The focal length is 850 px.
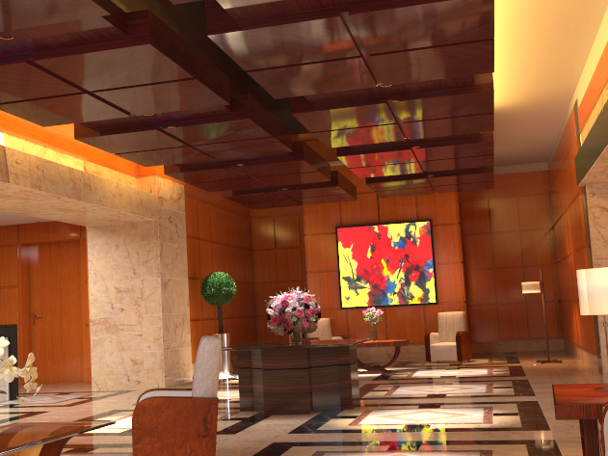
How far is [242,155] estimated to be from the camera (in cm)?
1169

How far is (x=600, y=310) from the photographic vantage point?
17.1ft

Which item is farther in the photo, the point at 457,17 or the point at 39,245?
the point at 39,245

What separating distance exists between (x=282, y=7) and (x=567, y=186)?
980 centimetres

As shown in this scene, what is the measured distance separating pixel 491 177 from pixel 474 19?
28.8ft

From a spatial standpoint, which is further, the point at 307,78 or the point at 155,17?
the point at 307,78

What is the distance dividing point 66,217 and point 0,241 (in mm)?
3887

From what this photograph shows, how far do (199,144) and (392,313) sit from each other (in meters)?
8.21

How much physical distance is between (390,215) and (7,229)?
773cm

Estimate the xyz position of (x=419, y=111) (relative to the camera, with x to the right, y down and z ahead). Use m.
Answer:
(1.30, -1.31, 9.72)

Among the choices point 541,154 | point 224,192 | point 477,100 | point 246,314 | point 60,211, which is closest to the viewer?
point 477,100

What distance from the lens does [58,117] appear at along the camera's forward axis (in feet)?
29.1

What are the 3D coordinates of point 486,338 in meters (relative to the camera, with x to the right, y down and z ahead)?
(4.06, 2.48, 19.46)

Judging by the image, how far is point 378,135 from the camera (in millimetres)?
10913

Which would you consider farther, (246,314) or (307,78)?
(246,314)

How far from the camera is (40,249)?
1628 centimetres

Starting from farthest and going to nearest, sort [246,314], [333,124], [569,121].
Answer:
1. [246,314]
2. [569,121]
3. [333,124]

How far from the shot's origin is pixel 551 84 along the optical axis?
12.5m

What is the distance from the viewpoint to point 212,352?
5677 mm

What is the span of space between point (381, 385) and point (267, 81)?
5911mm

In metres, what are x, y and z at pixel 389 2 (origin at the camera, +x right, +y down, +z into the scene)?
(0.63, -1.66, 6.34)

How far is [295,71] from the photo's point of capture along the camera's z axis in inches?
307

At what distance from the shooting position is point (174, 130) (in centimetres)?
988
